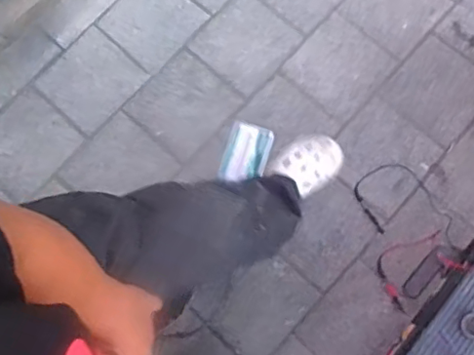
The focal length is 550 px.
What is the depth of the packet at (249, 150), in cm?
128.5
